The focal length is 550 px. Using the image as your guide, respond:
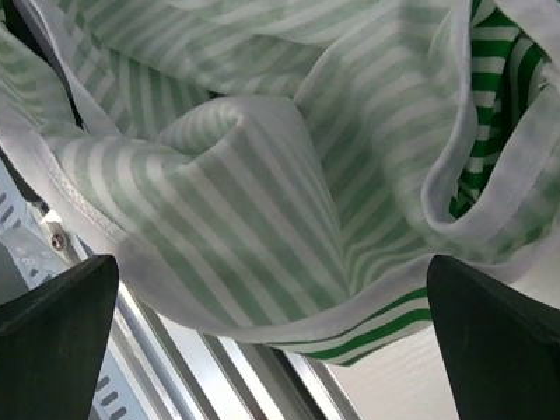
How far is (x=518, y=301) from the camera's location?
0.354ft

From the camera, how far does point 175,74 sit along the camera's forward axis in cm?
23.4

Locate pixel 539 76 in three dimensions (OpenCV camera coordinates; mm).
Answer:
(69, -36, 145)

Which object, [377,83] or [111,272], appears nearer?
[111,272]

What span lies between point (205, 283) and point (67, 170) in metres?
0.05

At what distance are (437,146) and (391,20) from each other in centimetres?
4.5

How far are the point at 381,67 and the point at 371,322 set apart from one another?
8.1 cm

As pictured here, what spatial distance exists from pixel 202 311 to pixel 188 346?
0.16m

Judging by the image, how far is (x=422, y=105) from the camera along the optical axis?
0.17 m

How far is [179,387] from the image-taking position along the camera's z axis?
0.31 meters

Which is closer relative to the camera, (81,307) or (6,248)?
(81,307)

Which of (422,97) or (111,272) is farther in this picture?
(422,97)

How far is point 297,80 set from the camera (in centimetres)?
21.2

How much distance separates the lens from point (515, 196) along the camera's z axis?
0.14 metres

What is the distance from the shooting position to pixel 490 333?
109 mm

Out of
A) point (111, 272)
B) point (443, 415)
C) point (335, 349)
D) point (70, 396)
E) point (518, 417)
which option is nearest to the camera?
point (518, 417)

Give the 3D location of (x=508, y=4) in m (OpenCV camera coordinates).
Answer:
(0.058, -0.052, 0.137)

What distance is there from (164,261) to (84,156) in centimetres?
3.8

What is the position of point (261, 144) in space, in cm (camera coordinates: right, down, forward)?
(-0.5, -1.9, 15.6)

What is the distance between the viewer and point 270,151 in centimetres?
15.8

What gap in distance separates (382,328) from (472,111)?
6.9 centimetres

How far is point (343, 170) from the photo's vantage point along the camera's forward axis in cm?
19.7

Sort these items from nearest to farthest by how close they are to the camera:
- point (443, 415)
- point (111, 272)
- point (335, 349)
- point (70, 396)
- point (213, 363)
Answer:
point (70, 396), point (111, 272), point (335, 349), point (443, 415), point (213, 363)
